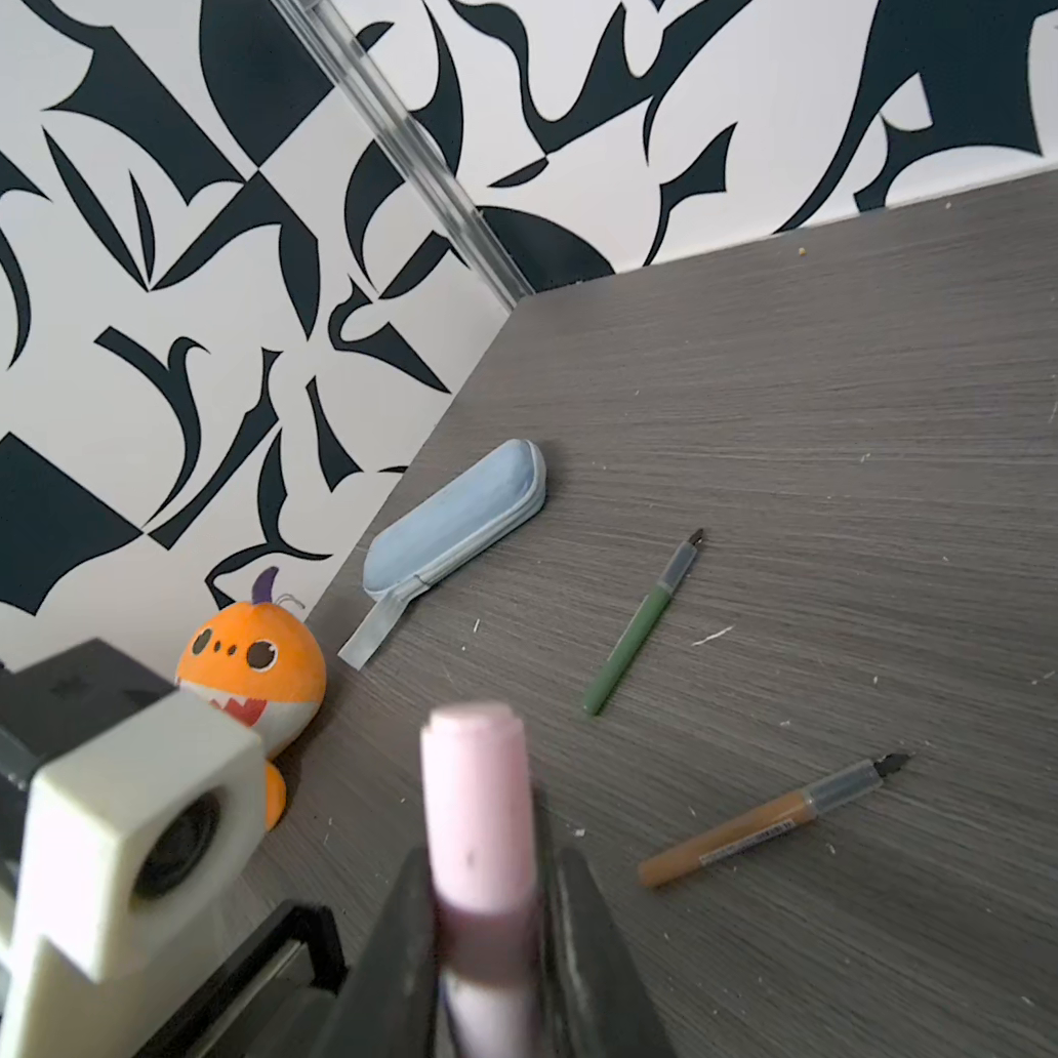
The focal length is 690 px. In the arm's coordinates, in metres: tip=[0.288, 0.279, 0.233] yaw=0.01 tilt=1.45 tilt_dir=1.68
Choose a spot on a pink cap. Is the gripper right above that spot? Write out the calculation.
Pink cap: pixel (475, 738)
Where the gripper would land: (509, 878)
Error right in the image ≈ 0.010 m, after correcting for the viewing angle (in raw pixels, the point is left of the landing spot)
Error up in the image ≈ 0.005 m
Image right, in the arm's axes = (cos(yaw), sin(yaw)) = (cos(0.01), sin(0.01)) = (1.000, 0.010)
Image up, in the arm's axes = (-sin(yaw), cos(yaw)) = (-0.010, 1.000)
Move = error right · image right + error up · image up = 0.010 · (1.000, 0.010) + 0.005 · (-0.010, 1.000) = (0.010, 0.005) m
Goal = tip + move = (0.288, 0.279) + (0.010, 0.005) = (0.298, 0.284) m
Length of the move = √(0.010² + 0.005²) = 0.011 m
Lined up (within 0.02 m)? 0.011 < 0.02, so yes
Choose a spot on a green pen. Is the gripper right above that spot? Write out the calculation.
Green pen: pixel (646, 618)
Where the gripper would land: (509, 878)
Error right in the image ≈ -0.057 m, after correcting for the viewing angle (in raw pixels, the point is right of the landing spot)
Error up in the image ≈ 0.235 m
Image right, in the arm's axes = (cos(yaw), sin(yaw)) = (cos(0.01), sin(0.01)) = (1.000, 0.010)
Image up, in the arm's axes = (-sin(yaw), cos(yaw)) = (-0.010, 1.000)
Move = error right · image right + error up · image up = -0.057 · (1.000, 0.010) + 0.235 · (-0.010, 1.000) = (-0.059, 0.234) m
Goal = tip + move = (0.288, 0.279) + (-0.059, 0.234) = (0.229, 0.513) m
Length of the move = √((-0.059)² + 0.234²) = 0.241 m
Lined up (within 0.02 m)? 0.241 ≥ 0.02, so no
